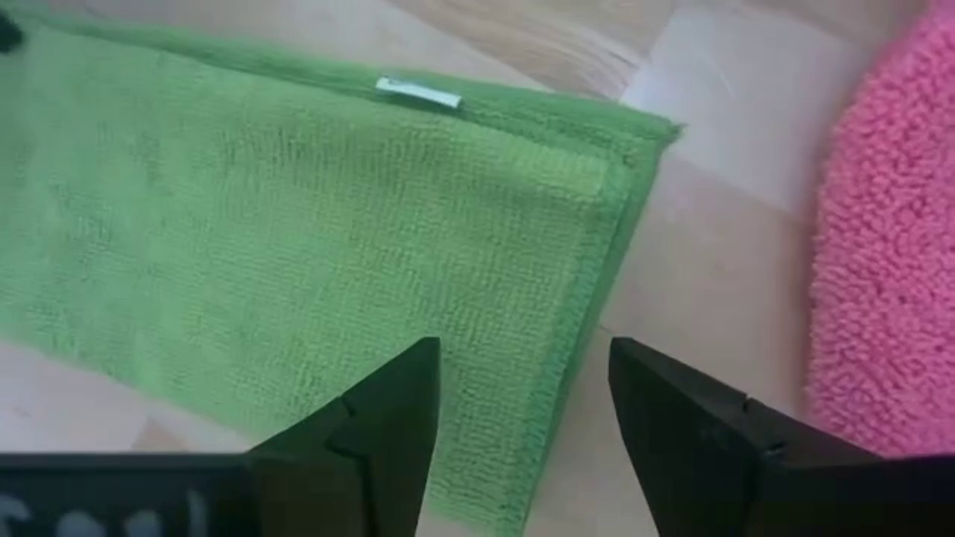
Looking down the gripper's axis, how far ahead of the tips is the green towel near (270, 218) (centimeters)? Around 3.8 centimeters to go.
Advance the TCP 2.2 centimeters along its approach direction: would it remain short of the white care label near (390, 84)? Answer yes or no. Yes
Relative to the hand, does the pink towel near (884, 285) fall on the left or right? Right, that's it.
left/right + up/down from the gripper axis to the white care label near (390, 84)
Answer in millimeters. You'd move 35 millimeters left and 57 millimeters up.
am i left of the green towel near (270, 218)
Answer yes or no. No
